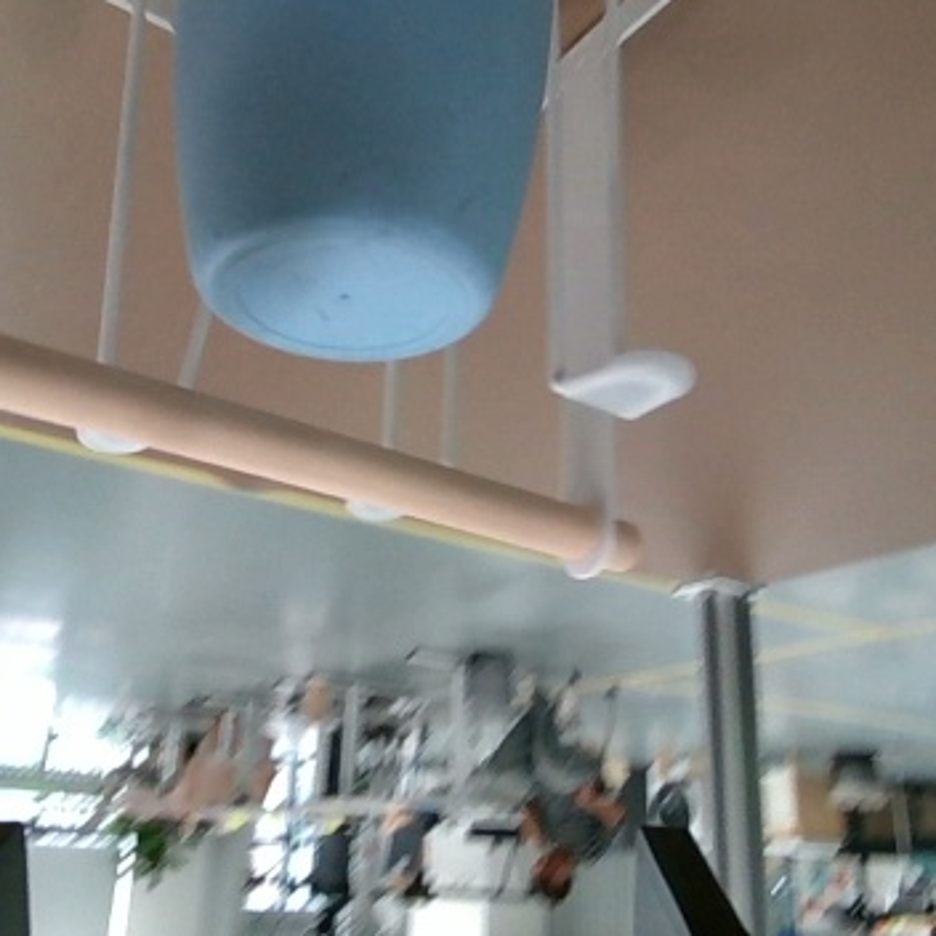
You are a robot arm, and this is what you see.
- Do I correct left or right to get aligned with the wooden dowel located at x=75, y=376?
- left
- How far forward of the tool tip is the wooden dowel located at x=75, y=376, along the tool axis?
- approx. 3.8 cm
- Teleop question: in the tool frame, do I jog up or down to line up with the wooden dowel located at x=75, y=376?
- up
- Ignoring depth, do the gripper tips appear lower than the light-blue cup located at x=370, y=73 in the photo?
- yes
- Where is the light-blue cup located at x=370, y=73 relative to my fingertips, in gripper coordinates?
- 0.5 cm to the right, 12.6 cm up and 2.5 cm forward
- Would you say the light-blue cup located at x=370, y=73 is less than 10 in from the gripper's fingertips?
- yes
